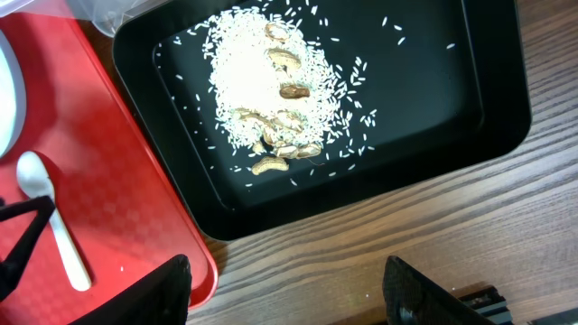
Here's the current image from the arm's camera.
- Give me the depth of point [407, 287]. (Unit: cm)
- 7.6 centimeters
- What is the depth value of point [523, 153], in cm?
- 25.3 centimeters
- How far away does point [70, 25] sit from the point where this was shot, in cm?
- 24.0 centimeters
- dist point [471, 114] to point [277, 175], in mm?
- 173 millimeters
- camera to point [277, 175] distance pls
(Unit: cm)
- 27.0 centimeters
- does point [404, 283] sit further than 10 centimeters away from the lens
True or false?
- False
